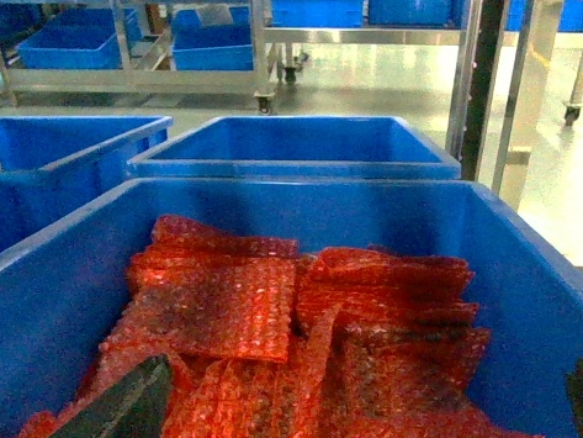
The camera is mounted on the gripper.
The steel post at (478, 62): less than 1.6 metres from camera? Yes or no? yes
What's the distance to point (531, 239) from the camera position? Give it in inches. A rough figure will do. 13
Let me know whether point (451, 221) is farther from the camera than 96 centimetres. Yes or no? no
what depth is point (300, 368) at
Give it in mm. 331
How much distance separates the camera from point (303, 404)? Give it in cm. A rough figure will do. 28
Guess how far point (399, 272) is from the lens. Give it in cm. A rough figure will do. 40
